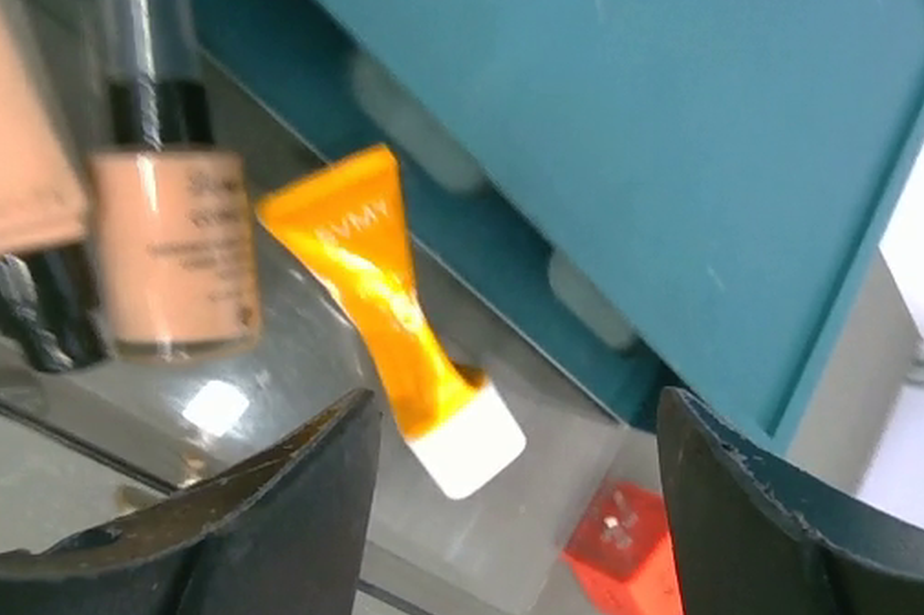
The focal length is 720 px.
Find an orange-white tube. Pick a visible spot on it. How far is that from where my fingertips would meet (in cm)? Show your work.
Where the fingertips would meet: at (518, 402), depth: about 14.9 cm
Orange-white tube: at (339, 216), depth: about 22.1 cm
Forward = object depth - fingertip depth = 22.1 - 14.9 = 7.2 cm
Right of the fingertips: about -5.7 cm
Down from the fingertips: about -4.7 cm
Straight-line distance = sqrt(forward^2 + right^2 + down^2) = sqrt(7.2^2 + (-5.7)^2 + (-4.7)^2) = 10.3 cm
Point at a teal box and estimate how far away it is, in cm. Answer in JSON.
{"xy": [692, 59], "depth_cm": 23.2}
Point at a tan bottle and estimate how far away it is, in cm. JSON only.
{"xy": [176, 248], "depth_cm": 18.3}
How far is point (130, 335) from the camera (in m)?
0.185
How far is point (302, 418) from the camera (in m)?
0.323
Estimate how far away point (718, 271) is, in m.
0.250
